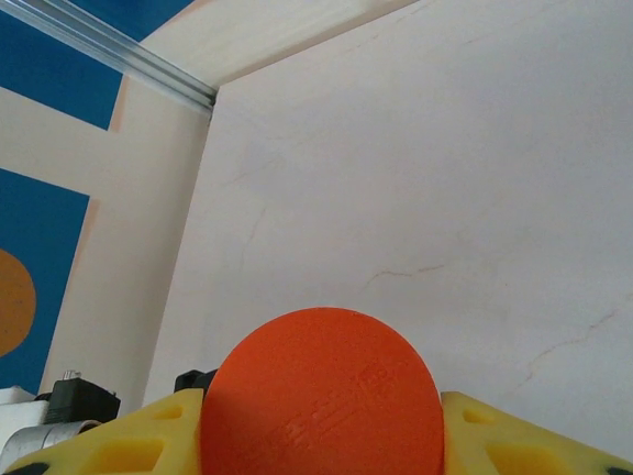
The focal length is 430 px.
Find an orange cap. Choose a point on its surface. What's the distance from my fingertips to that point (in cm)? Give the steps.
Where the fingertips would meet: at (324, 418), depth ≈ 9.4 cm
Orange cap: at (322, 412), depth ≈ 8.2 cm
Forward = object depth - fingertip depth = 8.2 - 9.4 = -1.2 cm
Right of the fingertips ≈ -0.1 cm
Down from the fingertips ≈ -0.5 cm
Straight-line distance = sqrt(forward^2 + right^2 + down^2) = sqrt((-1.2)^2 + (-0.1)^2 + (-0.5)^2) = 1.3 cm
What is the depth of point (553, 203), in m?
0.31
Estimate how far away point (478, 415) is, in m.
0.08
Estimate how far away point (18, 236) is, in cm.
60.2
